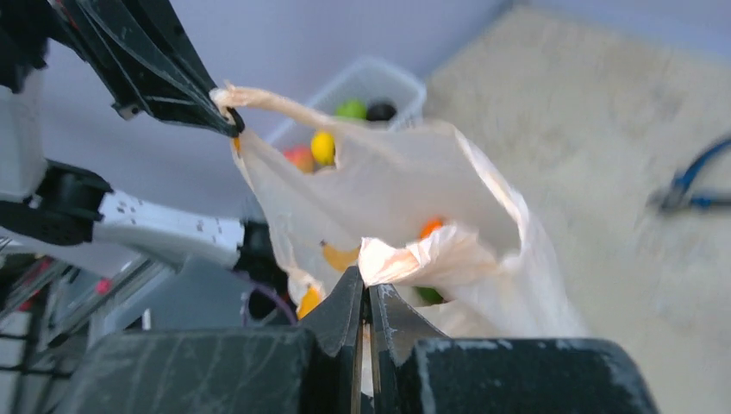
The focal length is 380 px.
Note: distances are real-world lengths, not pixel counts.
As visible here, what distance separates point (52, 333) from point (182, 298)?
588 mm

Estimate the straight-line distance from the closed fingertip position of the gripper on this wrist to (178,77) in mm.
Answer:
228

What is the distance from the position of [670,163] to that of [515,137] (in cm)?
22.3

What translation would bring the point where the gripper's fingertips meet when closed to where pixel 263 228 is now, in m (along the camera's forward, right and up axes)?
(0.471, -0.179, 0.000)

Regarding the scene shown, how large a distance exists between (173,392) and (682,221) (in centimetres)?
59.3

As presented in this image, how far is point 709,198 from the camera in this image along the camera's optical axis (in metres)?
0.448

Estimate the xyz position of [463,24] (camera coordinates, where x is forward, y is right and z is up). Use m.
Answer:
(0.890, 0.217, 0.449)

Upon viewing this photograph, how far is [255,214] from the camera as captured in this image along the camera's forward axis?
0.869m

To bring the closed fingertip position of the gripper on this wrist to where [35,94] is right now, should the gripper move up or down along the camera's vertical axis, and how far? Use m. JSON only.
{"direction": "up", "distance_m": 0.143}

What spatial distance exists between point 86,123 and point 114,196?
10.24 inches

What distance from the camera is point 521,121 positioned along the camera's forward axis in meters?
0.662

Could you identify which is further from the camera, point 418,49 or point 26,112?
point 418,49

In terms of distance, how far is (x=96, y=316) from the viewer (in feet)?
3.109

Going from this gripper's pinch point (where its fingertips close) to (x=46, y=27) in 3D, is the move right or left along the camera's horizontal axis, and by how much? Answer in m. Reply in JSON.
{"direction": "left", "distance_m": 0.270}

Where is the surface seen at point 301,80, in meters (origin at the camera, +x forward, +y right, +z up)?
(0.802, -0.153, 0.282)

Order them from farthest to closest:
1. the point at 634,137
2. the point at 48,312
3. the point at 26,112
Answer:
the point at 48,312, the point at 634,137, the point at 26,112

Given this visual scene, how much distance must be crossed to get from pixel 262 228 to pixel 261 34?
0.381 meters

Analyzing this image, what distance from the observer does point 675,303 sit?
0.424 metres

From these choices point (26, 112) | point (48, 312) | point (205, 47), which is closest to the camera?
point (26, 112)

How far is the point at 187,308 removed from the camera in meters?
0.801

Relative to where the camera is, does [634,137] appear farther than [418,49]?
No

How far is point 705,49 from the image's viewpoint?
1.883 feet

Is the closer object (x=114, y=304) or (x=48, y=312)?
(x=114, y=304)

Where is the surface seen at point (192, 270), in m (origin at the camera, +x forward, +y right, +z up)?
(0.863, -0.417, -0.135)

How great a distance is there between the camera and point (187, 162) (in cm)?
79.4

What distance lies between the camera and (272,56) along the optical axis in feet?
2.453

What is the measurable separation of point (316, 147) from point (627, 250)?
57.8 centimetres
